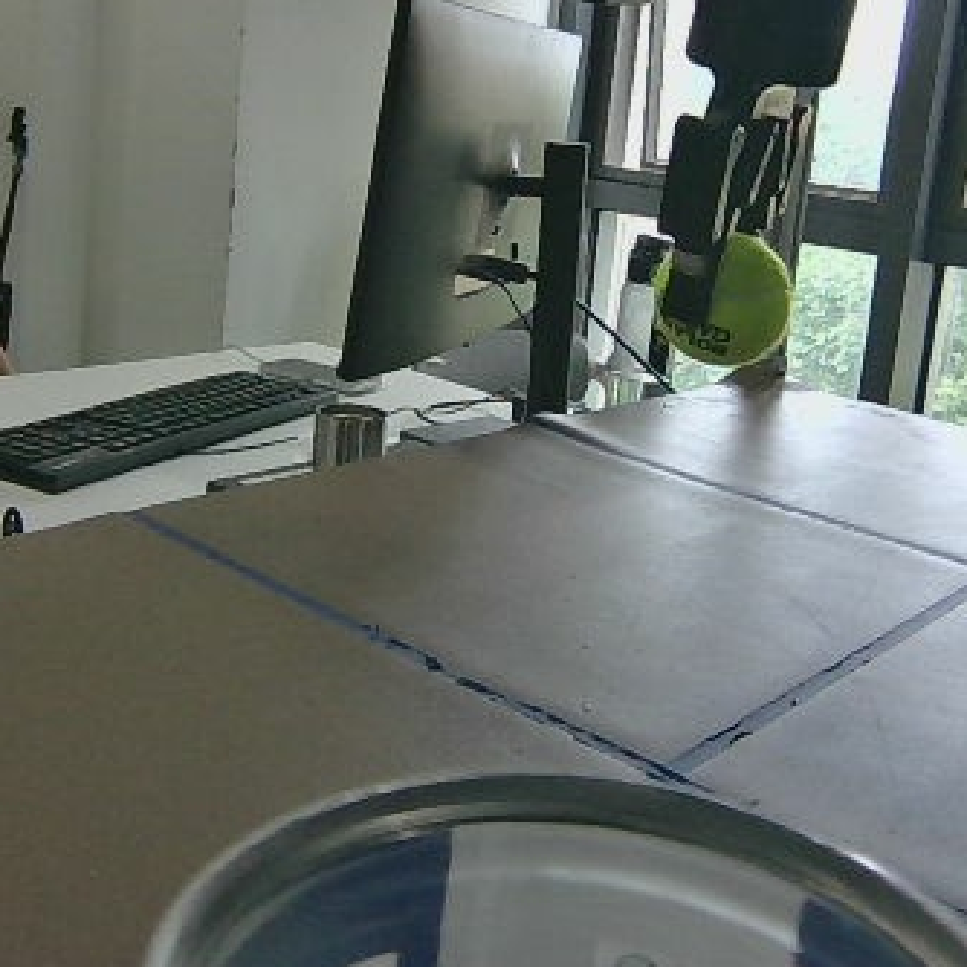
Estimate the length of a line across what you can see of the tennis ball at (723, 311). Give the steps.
Actual size: about 5.0 cm
Endpoints: (723, 253), (723, 363)
Size in the image = 363 - 253 = 110 px
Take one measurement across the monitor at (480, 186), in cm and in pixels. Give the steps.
Actual size: about 31.1 cm
Endpoints: (455, 349), (507, 20)
Size in the image = sqrt((507 - 455)^2 + (349 - 20)^2) = 333 px
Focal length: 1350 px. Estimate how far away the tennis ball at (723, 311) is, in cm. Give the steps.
Depth = focal length * actual size / size in the image = 1350 * 5.0 / 110 = 61.4 cm
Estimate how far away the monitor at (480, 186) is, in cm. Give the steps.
Depth = focal length * actual size / size in the image = 1350 * 31.1 / 333 = 126.1 cm
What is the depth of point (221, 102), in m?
2.468
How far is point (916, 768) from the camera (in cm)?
60.3
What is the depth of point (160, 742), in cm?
56.5
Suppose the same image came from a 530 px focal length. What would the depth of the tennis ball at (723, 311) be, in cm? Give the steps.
Depth = focal length * actual size / size in the image = 530 * 5.0 / 110 = 24.1 cm
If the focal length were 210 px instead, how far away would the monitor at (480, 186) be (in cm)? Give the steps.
Depth = focal length * actual size / size in the image = 210 * 31.1 / 333 = 19.6 cm
